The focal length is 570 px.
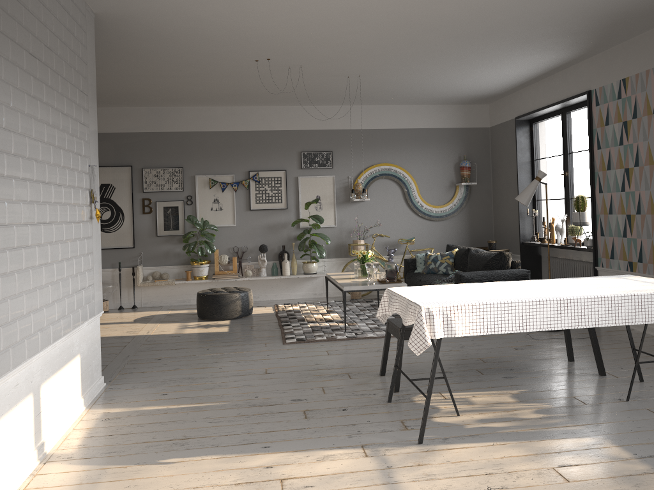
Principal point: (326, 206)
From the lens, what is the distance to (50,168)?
3.42 metres

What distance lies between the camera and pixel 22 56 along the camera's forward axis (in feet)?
9.98

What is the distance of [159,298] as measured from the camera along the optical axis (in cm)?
849

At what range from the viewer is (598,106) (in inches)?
251

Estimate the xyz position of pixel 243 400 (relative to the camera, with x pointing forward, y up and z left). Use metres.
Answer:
(4.04, -1.39, 0.60)

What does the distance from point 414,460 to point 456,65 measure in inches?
191

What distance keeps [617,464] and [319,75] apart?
5221 millimetres

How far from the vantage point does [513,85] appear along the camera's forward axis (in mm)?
7830

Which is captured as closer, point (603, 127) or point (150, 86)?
point (603, 127)

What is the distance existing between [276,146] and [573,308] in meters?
6.11

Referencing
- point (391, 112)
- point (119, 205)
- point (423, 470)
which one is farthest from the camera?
point (391, 112)

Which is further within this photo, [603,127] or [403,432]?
[603,127]

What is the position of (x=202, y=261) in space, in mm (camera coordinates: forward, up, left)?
(8256, -811, 1815)

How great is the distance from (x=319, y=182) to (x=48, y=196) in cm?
566

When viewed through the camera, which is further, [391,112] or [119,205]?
[391,112]

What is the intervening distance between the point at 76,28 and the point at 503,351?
4.42 m

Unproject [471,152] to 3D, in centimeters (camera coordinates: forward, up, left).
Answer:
(919, 87, -234)

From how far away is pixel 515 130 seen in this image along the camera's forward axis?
8368 millimetres

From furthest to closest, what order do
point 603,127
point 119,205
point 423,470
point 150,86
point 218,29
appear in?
point 119,205 → point 150,86 → point 603,127 → point 218,29 → point 423,470

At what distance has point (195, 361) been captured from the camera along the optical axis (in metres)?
5.18

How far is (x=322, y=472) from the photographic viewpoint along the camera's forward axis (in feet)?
9.44

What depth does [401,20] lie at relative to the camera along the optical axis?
16.4 ft

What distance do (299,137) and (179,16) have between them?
4211 millimetres
